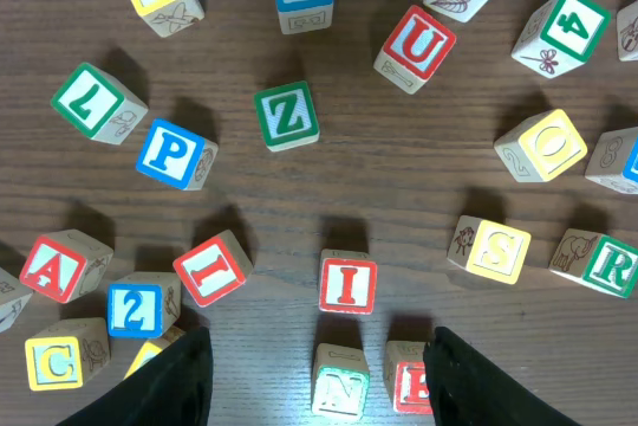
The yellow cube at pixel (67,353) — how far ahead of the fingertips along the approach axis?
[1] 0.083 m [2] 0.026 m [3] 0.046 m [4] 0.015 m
1
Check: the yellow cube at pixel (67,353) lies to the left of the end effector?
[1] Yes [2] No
1
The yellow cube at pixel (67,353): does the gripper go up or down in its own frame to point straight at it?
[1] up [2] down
2
